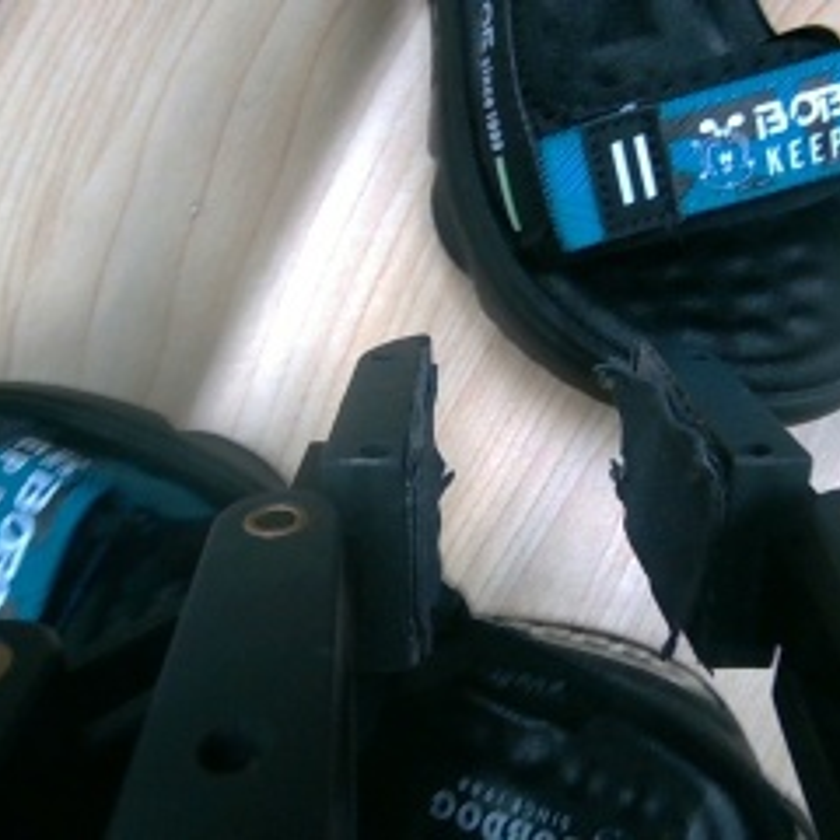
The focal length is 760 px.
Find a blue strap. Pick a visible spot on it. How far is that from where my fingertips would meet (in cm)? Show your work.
Where the fingertips would meet: at (516, 387), depth ≈ 10.8 cm
Blue strap: at (666, 162), depth ≈ 12.3 cm
Ahead = object depth − fingertip depth = 12.3 − 10.8 = 1.5 cm
Right of the fingertips ≈ 2.5 cm
Down from the fingertips ≈ -3.7 cm
Straight-line distance = √(ahead² + right² + down²) = √(1.5² + 2.5² + (-3.7)²) = 4.7 cm
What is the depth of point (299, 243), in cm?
17.5
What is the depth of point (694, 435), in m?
0.088
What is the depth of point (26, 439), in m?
0.130
